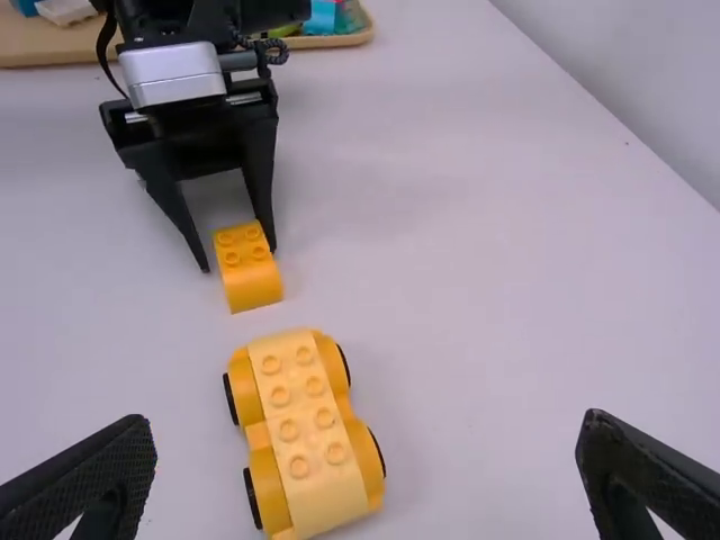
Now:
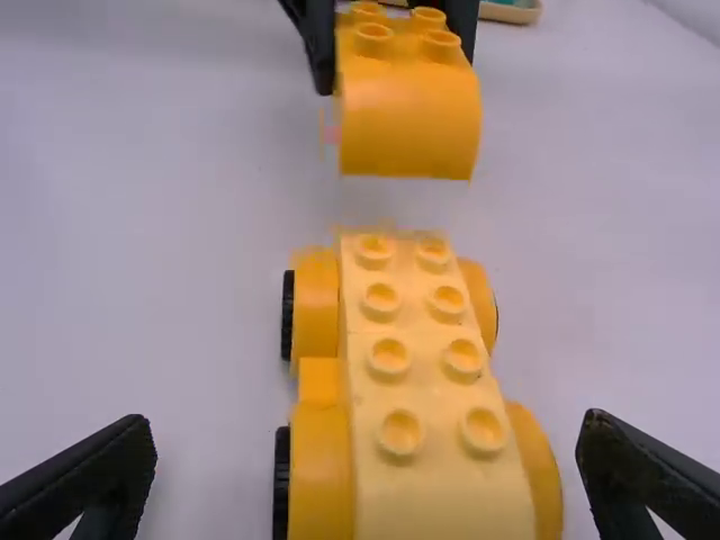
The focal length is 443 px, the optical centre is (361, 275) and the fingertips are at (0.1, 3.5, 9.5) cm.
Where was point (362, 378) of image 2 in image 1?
[277, 442]
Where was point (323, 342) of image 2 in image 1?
[255, 414]
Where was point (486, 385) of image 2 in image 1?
[337, 426]
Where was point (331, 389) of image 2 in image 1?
[265, 442]
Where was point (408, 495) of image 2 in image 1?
[308, 492]
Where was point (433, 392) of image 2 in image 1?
[312, 439]
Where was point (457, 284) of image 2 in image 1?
[318, 371]
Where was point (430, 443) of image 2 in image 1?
[313, 466]
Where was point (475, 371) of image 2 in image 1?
[330, 423]
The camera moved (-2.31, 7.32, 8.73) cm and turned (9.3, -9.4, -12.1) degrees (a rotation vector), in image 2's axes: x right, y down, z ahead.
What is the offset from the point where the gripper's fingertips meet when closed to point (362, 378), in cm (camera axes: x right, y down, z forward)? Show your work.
In image 1: (277, 442)
Lens distortion: small
Corrected for the turn = (277, 442) rotated by (-9.3, 9.4, 12.1) degrees = (304, 509)
Disparity in y = 509 - 378 = 131 px
Pixels from centre = 509 - 275 = 234 px
Depth = (focal length · move down - pixels from centre · move ahead) / disparity = (443 · 7.32 - 234 · 8.73) / 131 = (3242.76 - 2042.82) / 131 = 1199.94 / 131 = 9.2 cm
Right of the camera = (x - centre x) · depth / focal length = (362 - 361) · 9.2 / 443 = 0.0 cm
Down from the camera = (y - centre y) · depth / focal length = (378 - 275) · 9.2 / 443 = 2.1 cm
Offset = (right, down, depth) - fingertips = (0.0, 2.1, 9.2) - (0.1, 3.5, 9.5) = (-0.1, -1.4, -0.3) cm
If I closed now, would that point be between the fingertips? maybe
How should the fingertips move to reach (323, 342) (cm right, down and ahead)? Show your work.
In image 1: (255, 414)
Lens distortion: small
Corrected for the turn = (255, 414) rotated by (-9.3, 9.4, 12.1) degrees = (290, 472)
Disparity in y = 472 - 342 = 130 px
Pixels from centre = 472 - 275 = 197 px
Depth = (focal length · move down - pixels from centre · move ahead) / disparity = (443 · 7.32 - 197 · 8.73) / 130 = (3242.76 - 1719.81) / 130 = 1522.95 / 130 = 11.7 cm
Right of the camera = (x - centre x) · depth / focal length = (323 - 361) · 11.7 / 443 = -1.0 cm
Down from the camera = (y - centre y) · depth / focal length = (342 - 275) · 11.7 / 443 = 1.8 cm
Offset = (right, down, depth) - fingertips = (-1.0, 1.8, 11.7) - (0.1, 3.5, 9.5) = (-1.1, -1.7, 2.2) cm
If I closed now, would that point be between the fingertips? no
